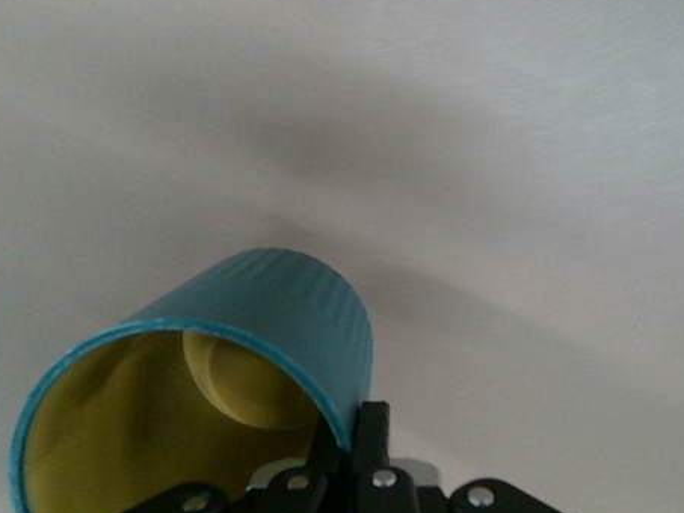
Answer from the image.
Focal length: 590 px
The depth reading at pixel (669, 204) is 242 mm.
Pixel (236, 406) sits 224 mm from the camera.
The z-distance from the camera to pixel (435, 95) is 249 mm.
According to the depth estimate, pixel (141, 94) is 274 mm from the camera.
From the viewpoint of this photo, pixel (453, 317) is 273 mm away.
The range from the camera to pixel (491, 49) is 240 mm.
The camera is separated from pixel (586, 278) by 257 mm.
